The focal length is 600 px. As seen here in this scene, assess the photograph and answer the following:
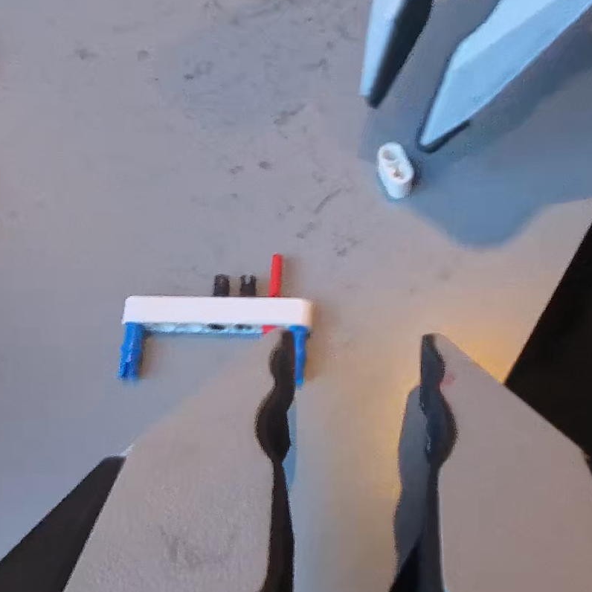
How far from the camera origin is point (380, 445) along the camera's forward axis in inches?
6.30

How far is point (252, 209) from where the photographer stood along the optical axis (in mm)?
202

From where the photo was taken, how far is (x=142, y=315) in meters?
0.18

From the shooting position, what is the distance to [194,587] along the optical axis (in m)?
0.07

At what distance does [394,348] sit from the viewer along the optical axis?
173 millimetres

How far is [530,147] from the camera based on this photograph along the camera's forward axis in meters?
0.20

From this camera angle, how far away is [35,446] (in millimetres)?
174

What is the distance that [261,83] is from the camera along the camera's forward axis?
0.23m

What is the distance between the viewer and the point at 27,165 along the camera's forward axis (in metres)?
0.22
